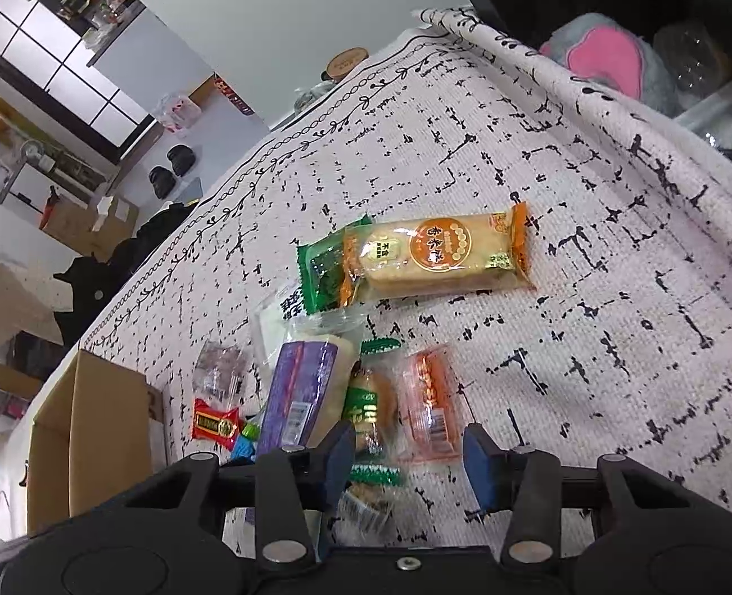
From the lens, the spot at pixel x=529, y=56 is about 0.20 meters away.
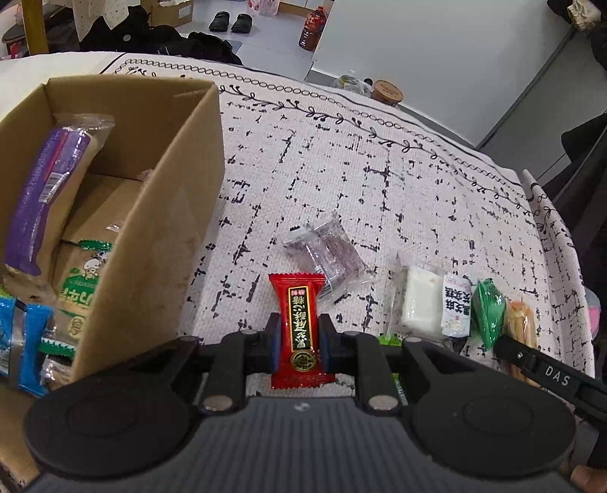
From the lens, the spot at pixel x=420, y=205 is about 0.25 meters away.
